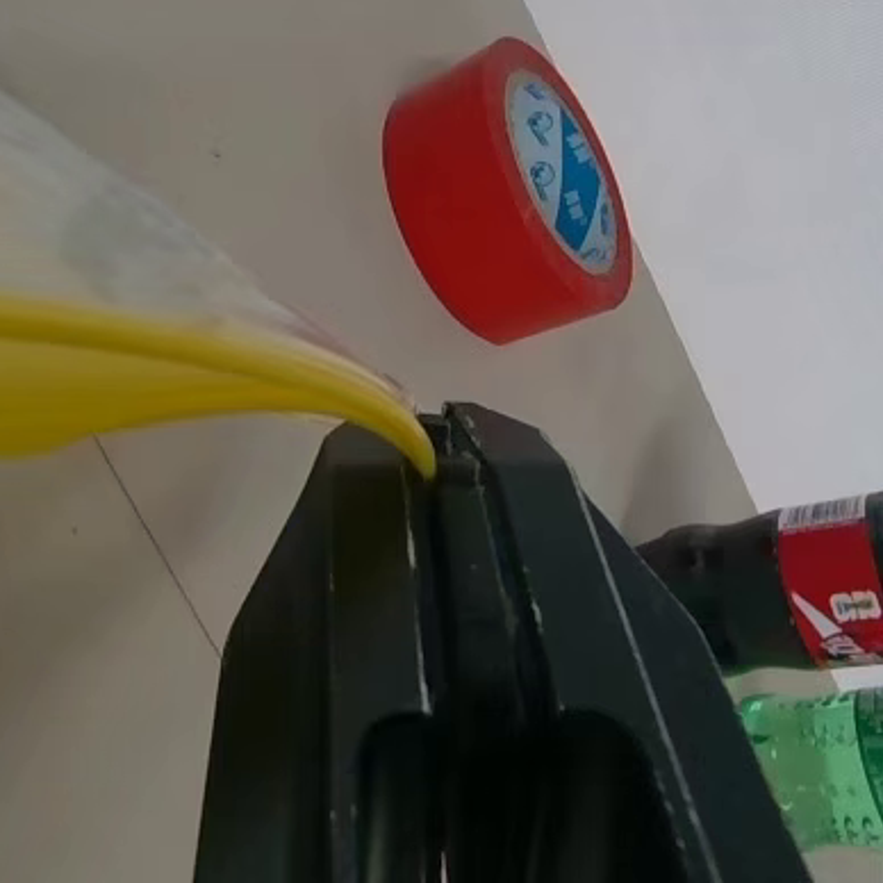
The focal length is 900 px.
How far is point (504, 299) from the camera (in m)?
0.337
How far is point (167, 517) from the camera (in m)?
0.208
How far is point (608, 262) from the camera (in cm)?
36.2
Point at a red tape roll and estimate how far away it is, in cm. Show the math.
Location: (501, 178)
Endpoints: (444, 75), (567, 322)
Size in the image = √((567 - 444)² + (322 - 75)²) = 276 px
Real size ≈ 10.5 cm
Distance = focal length · real size / size in the image = 900 · 10.5 / 276 = 34.2 cm
